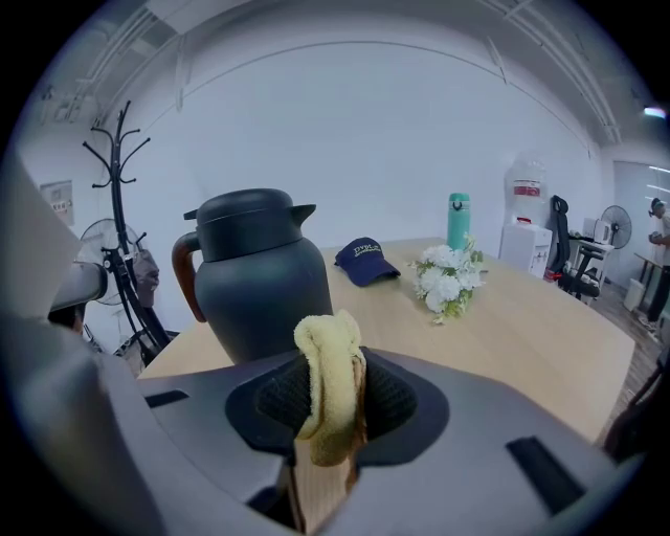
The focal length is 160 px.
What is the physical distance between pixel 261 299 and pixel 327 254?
27.51 inches

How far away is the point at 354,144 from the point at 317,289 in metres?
0.982

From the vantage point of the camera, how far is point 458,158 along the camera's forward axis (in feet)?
2.521

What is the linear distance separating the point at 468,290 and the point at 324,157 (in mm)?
940

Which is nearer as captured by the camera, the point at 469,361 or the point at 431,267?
the point at 469,361

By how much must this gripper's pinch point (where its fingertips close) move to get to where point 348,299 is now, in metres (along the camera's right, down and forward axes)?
(0.032, 0.022, 0.262)

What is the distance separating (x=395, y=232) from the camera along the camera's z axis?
0.948 m

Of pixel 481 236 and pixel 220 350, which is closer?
pixel 220 350

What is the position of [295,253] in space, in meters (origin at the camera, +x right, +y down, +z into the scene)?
(-0.033, -0.011, 0.123)

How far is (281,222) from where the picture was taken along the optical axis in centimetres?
11.9

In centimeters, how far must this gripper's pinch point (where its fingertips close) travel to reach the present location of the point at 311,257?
7.0

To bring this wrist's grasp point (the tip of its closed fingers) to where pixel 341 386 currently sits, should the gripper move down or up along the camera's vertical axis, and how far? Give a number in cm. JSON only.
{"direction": "down", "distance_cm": 1.9}

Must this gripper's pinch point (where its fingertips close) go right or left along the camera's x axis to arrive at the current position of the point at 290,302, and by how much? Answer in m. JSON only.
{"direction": "left", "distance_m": 0.028}

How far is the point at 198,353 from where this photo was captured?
0.235m

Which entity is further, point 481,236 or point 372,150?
point 481,236

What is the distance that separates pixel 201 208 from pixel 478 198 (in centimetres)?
140.6

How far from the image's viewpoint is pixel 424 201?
87.7 centimetres

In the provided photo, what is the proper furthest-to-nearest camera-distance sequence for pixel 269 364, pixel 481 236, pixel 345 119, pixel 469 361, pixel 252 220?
pixel 481 236 > pixel 345 119 > pixel 469 361 > pixel 252 220 > pixel 269 364

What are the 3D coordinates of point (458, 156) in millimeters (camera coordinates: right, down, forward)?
(791, -732, 763)

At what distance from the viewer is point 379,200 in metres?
0.886

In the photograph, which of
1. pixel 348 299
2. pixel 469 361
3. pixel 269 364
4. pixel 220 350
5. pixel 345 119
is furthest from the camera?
pixel 345 119

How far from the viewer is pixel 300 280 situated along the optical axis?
0.393 feet

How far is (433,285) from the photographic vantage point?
0.279 meters

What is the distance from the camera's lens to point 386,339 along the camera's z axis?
0.776 ft

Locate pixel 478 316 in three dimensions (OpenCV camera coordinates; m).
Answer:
(0.271, 0.094, 0.238)

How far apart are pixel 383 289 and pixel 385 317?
115 mm

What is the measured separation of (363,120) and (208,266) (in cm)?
109.3
